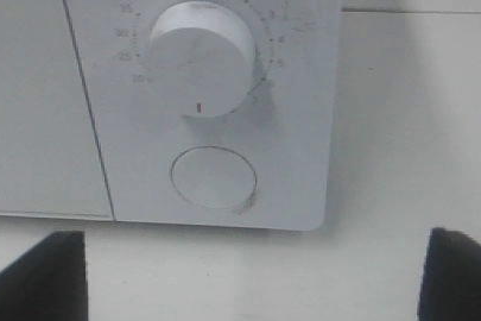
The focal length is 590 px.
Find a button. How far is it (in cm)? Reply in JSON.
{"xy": [215, 177], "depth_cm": 24.5}
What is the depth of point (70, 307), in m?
0.109
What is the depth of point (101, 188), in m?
0.256
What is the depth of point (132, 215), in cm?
26.4
